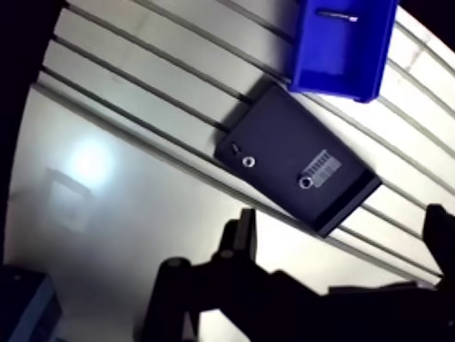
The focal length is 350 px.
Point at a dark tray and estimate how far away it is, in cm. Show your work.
Pixel: (279, 136)
Endpoints: (268, 197), (329, 129)
Apparent size = sqrt((329 - 268)**2 + (197 - 129)**2) = 91 px
True size ~ 12.9 cm
Distance from the camera = focal length * true size / apparent size = 350 * 12.9 / 91 = 49.6 cm
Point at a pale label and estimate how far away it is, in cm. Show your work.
Pixel: (321, 166)
Endpoints: (311, 178), (333, 156)
Apparent size = sqrt((333 - 311)**2 + (178 - 156)**2) = 31 px
True size ~ 4.4 cm
Distance from the camera = focal length * true size / apparent size = 350 * 4.4 / 31 = 49.7 cm
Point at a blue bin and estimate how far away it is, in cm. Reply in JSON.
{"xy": [338, 60], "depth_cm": 43.8}
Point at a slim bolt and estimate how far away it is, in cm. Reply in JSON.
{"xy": [338, 15], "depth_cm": 40.4}
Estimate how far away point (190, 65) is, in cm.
42.9
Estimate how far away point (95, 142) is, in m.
0.453
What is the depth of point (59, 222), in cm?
50.4
